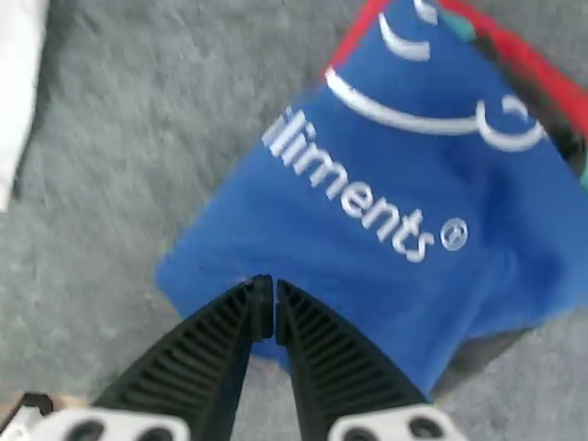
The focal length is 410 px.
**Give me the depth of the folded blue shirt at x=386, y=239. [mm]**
177

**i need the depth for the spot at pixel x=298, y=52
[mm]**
215

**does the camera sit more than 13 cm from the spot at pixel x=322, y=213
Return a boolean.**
True

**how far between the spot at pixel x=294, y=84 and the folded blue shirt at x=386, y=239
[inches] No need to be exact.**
4

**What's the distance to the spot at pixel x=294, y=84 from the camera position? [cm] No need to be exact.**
22

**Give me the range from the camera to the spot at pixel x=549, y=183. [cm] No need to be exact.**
16

